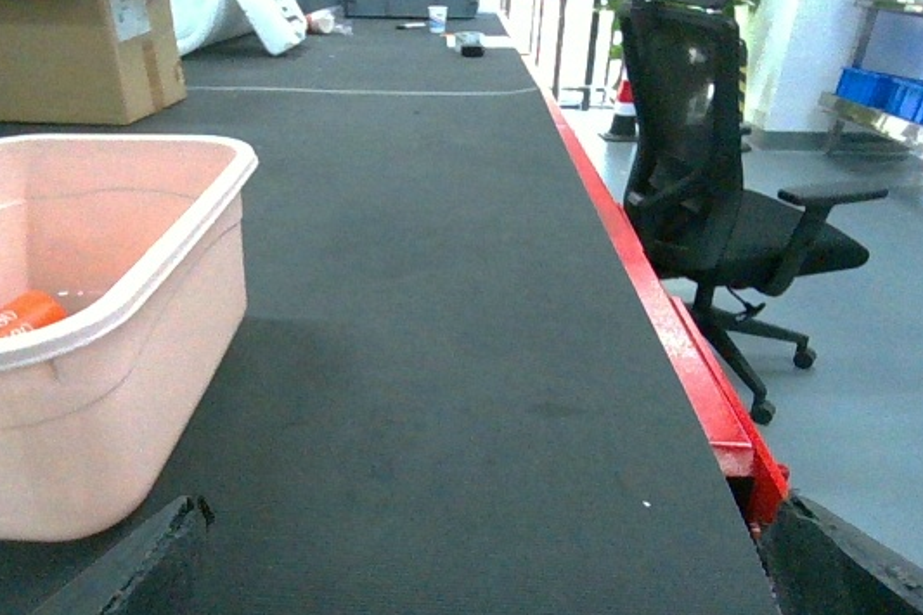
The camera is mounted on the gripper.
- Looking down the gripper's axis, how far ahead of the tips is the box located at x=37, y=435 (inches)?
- 7.1 in along the approach axis.
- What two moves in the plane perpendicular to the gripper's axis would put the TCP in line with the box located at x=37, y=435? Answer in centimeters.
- Move 18.8 cm to the left and 12.0 cm down.
